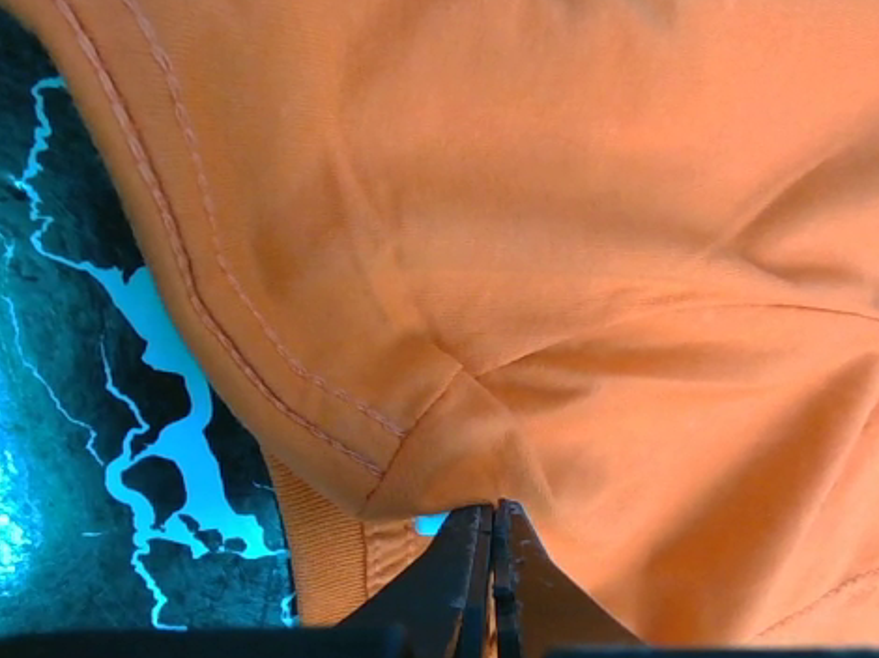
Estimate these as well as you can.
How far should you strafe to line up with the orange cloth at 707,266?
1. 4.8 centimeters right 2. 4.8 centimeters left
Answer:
1.
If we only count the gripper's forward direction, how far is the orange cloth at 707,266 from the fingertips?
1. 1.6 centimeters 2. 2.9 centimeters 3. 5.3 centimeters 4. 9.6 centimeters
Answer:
3.
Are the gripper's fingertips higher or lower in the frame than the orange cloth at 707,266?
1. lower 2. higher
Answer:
1.
